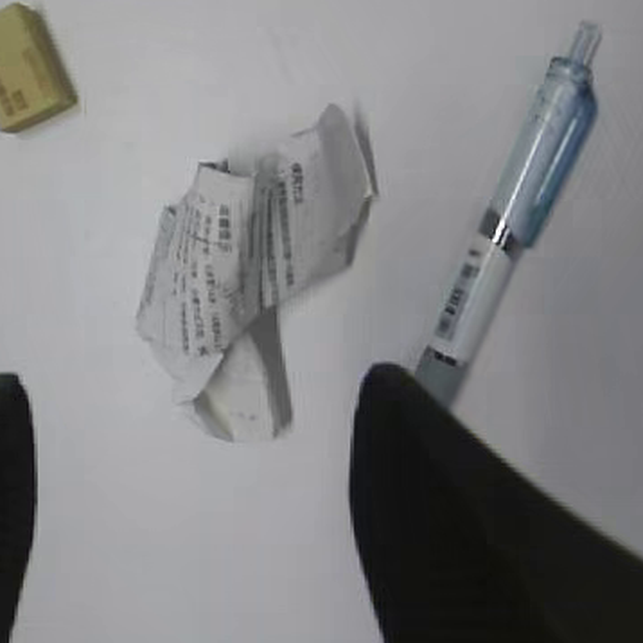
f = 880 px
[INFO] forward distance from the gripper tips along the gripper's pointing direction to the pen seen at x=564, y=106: 12 centimeters
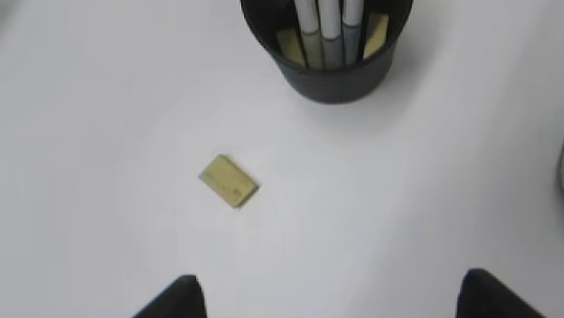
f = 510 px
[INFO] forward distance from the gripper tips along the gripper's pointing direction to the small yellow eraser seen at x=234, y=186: 21 centimeters
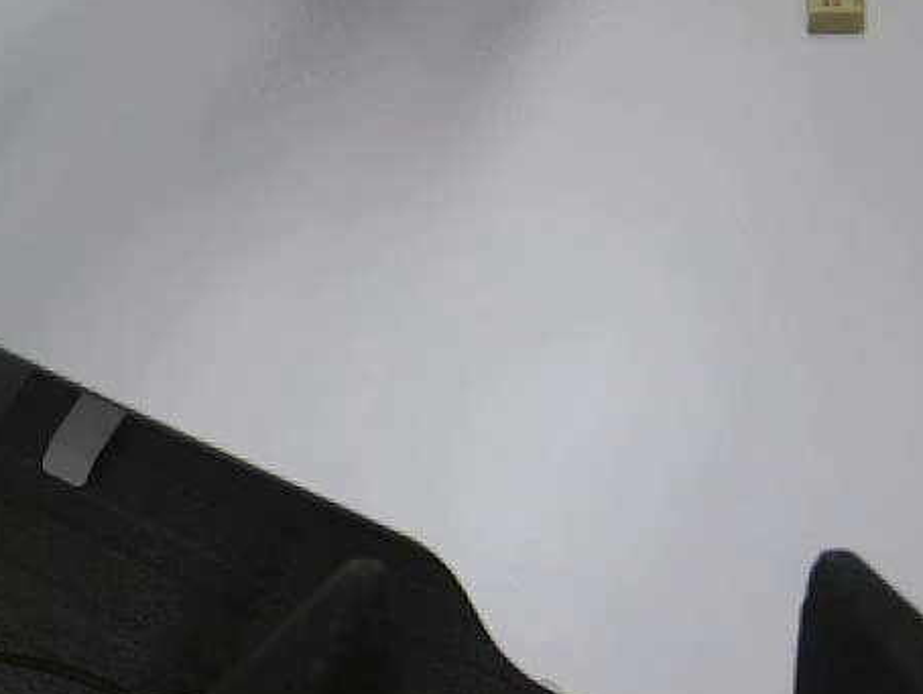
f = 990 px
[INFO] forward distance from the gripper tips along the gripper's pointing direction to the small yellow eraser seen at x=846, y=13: 32 centimeters
